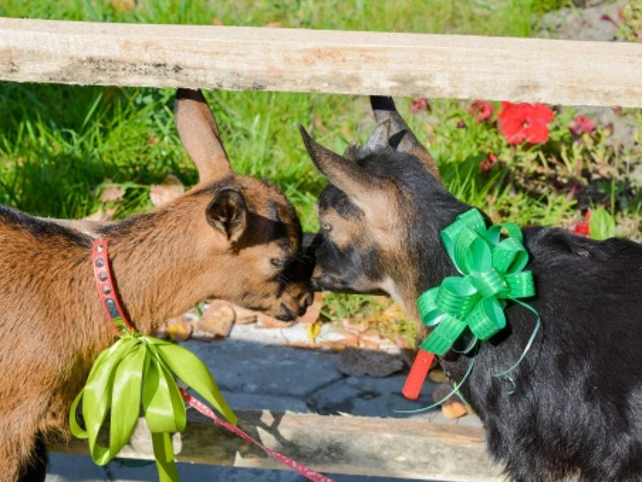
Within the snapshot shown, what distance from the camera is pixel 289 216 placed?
3606 mm

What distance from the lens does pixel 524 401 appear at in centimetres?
344

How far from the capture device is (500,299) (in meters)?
3.34

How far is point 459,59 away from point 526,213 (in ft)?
6.82

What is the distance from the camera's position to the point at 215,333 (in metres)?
5.22

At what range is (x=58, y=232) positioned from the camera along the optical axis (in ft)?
11.9

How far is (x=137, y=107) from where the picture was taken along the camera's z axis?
5946 mm

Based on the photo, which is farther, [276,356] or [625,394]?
[276,356]

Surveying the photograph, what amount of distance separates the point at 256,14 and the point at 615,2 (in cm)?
202

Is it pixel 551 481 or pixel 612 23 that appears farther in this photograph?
pixel 612 23

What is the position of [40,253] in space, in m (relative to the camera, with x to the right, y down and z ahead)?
(-0.89, 0.04, 3.53)

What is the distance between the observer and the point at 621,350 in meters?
3.37

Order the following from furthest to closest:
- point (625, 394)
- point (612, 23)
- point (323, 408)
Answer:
point (612, 23), point (323, 408), point (625, 394)

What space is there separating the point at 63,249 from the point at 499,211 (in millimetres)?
2595

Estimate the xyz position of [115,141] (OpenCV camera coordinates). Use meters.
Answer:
(-1.05, -0.51, 5.74)

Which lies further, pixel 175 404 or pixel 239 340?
pixel 239 340

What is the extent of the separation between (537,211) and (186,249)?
2529mm

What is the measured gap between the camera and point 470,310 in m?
3.30

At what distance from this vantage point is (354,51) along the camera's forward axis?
11.7ft

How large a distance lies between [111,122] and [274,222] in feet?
8.39

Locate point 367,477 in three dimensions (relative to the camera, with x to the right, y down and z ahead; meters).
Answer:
(0.18, 0.95, 4.53)

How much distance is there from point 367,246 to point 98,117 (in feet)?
8.79

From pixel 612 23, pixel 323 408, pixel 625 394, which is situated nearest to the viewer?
pixel 625 394
